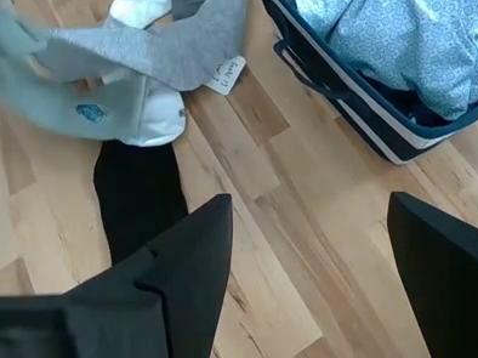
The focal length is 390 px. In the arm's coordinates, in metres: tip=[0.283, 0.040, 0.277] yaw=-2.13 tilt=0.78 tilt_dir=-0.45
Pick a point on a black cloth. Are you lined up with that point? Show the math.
Black cloth: pixel (143, 206)
Going straight down, the gripper lands at: (324, 283)
Error right in the picture ≈ -0.186 m
Error up in the picture ≈ 0.076 m
Picture right, in the arm's axes = (cos(yaw), sin(yaw)) = (cos(-2.13), sin(-2.13)) = (-0.531, -0.848)
Picture up, in the arm's axes = (-sin(yaw), cos(yaw)) = (0.848, -0.531)
Move = error right × picture right + error up × picture up = -0.186 × (-0.531, -0.848) + 0.076 × (0.848, -0.531) = (0.163, 0.117) m
Goal = tip + move = (0.283, 0.040) + (0.163, 0.117) = (0.446, 0.157) m
Distance to move = √(0.163² + 0.117²) = 0.201 m
Lined up (within 0.02 m)? 0.201 ≥ 0.02, so no
